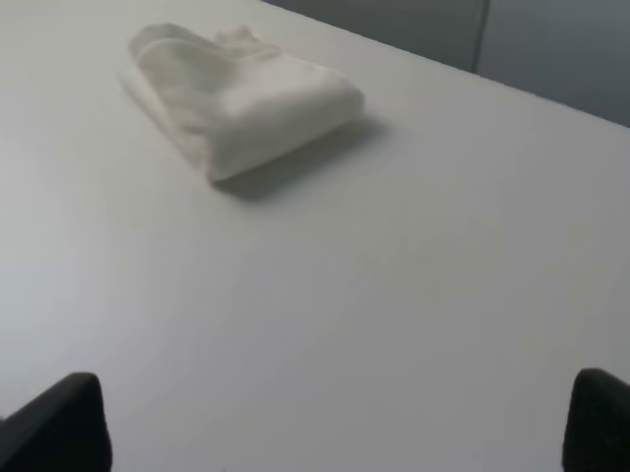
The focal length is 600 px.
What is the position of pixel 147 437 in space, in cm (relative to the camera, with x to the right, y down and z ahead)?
(-10.6, 12.5, 37.9)

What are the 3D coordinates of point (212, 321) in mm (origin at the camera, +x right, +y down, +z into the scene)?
(-76, 61, 434)

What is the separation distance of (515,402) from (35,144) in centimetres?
45.1

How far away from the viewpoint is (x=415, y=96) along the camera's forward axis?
0.618 m

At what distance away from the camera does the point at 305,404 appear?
397 millimetres

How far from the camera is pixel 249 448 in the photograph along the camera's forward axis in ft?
1.236

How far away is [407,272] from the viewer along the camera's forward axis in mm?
471

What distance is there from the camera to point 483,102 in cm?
61.5

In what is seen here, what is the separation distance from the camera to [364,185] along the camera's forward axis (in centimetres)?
53.1

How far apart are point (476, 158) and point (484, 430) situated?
263 millimetres

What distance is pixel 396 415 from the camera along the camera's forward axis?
1.297ft

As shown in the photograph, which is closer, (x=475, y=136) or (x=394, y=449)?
(x=394, y=449)

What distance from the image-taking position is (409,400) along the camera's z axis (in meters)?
0.402

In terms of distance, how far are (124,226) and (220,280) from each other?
0.095 meters

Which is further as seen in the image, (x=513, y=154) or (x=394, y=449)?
(x=513, y=154)

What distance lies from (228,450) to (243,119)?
0.259 meters

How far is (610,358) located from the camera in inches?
16.97

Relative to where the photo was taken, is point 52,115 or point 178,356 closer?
point 178,356

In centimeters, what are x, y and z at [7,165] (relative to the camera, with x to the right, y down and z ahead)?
(-26.7, -6.2, 52.2)

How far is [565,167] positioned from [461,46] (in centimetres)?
28.6

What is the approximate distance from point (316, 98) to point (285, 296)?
7.39 inches
